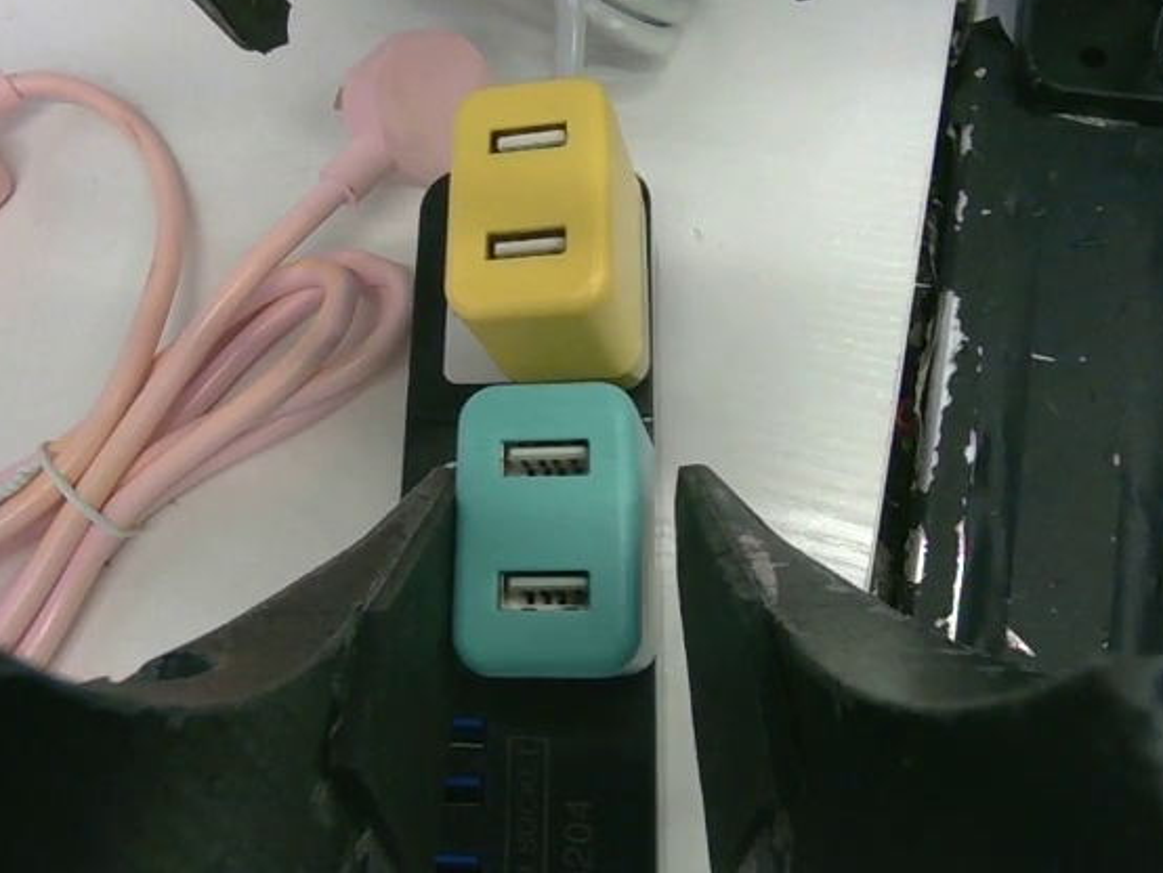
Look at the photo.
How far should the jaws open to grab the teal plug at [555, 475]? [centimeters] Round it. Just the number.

3

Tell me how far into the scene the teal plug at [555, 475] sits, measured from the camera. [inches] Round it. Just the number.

5

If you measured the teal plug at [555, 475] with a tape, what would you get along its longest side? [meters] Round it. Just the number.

0.04

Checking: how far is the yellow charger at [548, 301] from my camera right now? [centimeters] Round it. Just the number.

13

